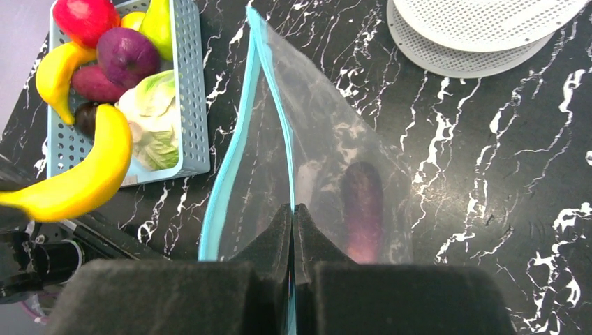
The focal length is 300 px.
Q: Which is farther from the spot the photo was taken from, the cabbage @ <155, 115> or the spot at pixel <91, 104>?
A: the spot at pixel <91, 104>
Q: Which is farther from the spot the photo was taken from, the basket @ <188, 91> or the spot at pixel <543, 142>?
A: the basket @ <188, 91>
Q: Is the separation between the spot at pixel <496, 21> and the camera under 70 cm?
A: yes
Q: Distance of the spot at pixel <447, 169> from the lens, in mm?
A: 359 mm
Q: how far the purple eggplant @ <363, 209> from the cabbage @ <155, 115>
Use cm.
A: 28.7 cm
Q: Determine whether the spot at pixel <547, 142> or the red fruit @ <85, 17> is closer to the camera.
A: the spot at pixel <547, 142>
